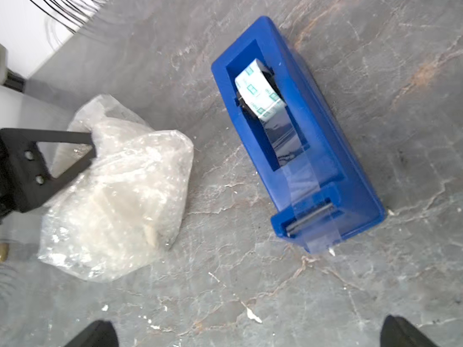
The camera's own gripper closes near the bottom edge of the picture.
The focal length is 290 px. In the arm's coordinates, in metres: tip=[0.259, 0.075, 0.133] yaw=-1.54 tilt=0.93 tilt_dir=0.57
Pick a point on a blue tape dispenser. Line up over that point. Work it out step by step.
Blue tape dispenser: at (294, 138)
Going straight down, the gripper lands at: (354, 299)
Gap right in the image ≈ -0.015 m
Gap up in the image ≈ 0.095 m
Image right, in the arm's axes = (cos(yaw), sin(yaw)) = (cos(-1.54), sin(-1.54)) = (0.031, -1.000)
Image up, in the arm's axes = (-sin(yaw), cos(yaw)) = (1.000, 0.031)
Move = gap right × image right + gap up × image up = -0.015 × (0.031, -1.000) + 0.095 × (1.000, 0.031) = (0.095, 0.018) m
New position = tip + move = (0.259, 0.075) + (0.095, 0.018) = (0.354, 0.093) m
Distance to move = √(0.095² + 0.018²) = 0.097 m
Already lined up (within 0.02 m)? 0.097 ≥ 0.02, so no
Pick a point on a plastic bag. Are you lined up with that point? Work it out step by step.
Plastic bag: at (119, 206)
Going straight down, the gripper lands at: (354, 299)
Gap right in the image ≈ -0.174 m
Gap up in the image ≈ 0.064 m
Image right, in the arm's axes = (cos(yaw), sin(yaw)) = (cos(-1.54), sin(-1.54)) = (0.031, -1.000)
Image up, in the arm's axes = (-sin(yaw), cos(yaw)) = (1.000, 0.031)
Move = gap right × image right + gap up × image up = -0.174 × (0.031, -1.000) + 0.064 × (1.000, 0.031) = (0.059, 0.176) m
New position = tip + move = (0.259, 0.075) + (0.059, 0.176) = (0.318, 0.251) m
Distance to move = √(0.059² + 0.176²) = 0.186 m
Lined up (within 0.02 m)? 0.186 ≥ 0.02, so no
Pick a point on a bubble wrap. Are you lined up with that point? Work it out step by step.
Bubble wrap: at (122, 163)
Going straight down, the gripper lands at: (354, 299)
Gap right in the image ≈ -0.147 m
Gap up in the image ≈ 0.092 m
Image right, in the arm's axes = (cos(yaw), sin(yaw)) = (cos(-1.54), sin(-1.54)) = (0.031, -1.000)
Image up, in the arm's axes = (-sin(yaw), cos(yaw)) = (1.000, 0.031)
Move = gap right × image right + gap up × image up = -0.147 × (0.031, -1.000) + 0.092 × (1.000, 0.031) = (0.087, 0.150) m
New position = tip + move = (0.259, 0.075) + (0.087, 0.150) = (0.346, 0.225) m
Distance to move = √(0.087² + 0.150²) = 0.173 m
Lined up (within 0.02 m)? 0.173 ≥ 0.02, so no
